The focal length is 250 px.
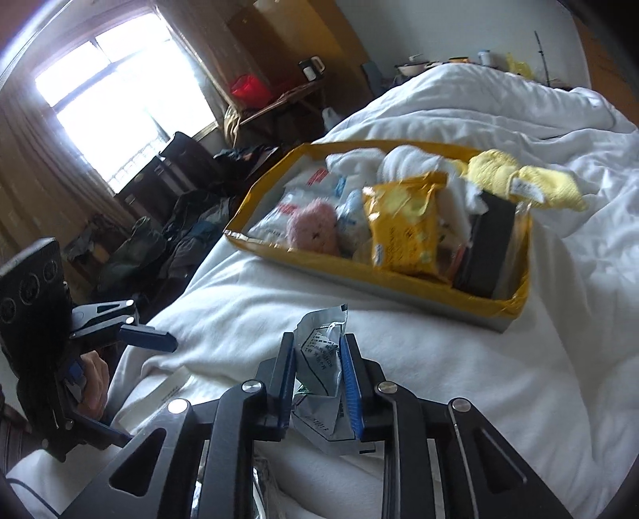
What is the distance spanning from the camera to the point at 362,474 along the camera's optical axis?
0.109 metres

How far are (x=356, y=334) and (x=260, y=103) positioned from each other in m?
2.129

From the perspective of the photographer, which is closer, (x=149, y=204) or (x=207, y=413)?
(x=207, y=413)

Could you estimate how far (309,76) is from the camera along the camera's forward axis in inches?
59.53

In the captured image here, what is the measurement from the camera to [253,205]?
29.1 centimetres

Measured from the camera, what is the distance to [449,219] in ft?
0.476

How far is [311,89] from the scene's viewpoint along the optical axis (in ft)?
4.824

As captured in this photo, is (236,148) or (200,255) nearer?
(200,255)

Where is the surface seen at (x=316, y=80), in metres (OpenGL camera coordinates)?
(0.007, 1.574, -1.524)

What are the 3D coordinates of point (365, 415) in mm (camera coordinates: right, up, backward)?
(16, -45, -70)

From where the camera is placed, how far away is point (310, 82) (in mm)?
1560

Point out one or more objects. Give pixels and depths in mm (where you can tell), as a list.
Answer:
- yellow-edged box [515,307]: 116 mm
- white duvet [499,379]: 107 mm
- yellow packet [403,231]: 153 mm
- pink plush toy [312,231]: 203 mm
- crumpled green-and-white sachet [319,359]: 113 mm
- yellow cloth [526,179]

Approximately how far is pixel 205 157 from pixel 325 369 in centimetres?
148.2

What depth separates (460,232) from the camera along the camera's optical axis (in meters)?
0.143

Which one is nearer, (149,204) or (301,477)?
(301,477)

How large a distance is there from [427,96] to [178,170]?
1599mm

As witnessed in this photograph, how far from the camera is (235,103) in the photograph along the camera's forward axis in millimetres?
1555

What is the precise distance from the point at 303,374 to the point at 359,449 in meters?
0.046
